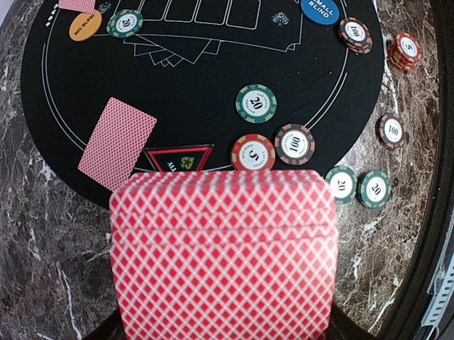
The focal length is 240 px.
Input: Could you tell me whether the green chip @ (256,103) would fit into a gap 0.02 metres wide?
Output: no
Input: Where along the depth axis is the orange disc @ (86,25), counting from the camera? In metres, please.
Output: about 0.236 metres
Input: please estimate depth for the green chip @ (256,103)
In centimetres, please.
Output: about 22.7 centimetres
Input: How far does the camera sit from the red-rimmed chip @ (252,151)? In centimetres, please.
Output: about 22.0 centimetres
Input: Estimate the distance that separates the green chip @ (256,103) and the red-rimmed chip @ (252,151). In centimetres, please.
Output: about 4.9 centimetres
